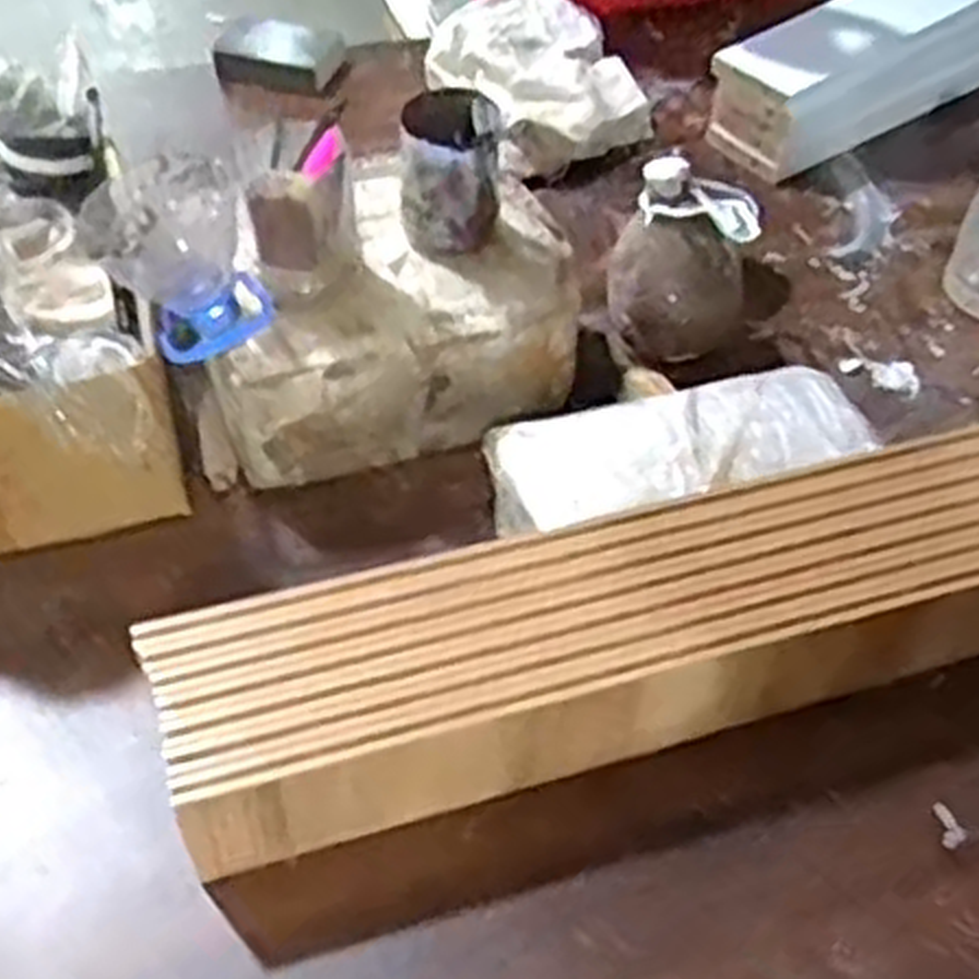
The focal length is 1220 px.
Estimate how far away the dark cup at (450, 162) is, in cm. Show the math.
Edge pixels: (450, 88), (450, 257)
Physical size ≈ 10.6 cm
Apparent size = 257 - 88 = 169 px
Distance = focal length · physical size / apparent size = 1220 · 10.6 / 169 = 76.5 cm
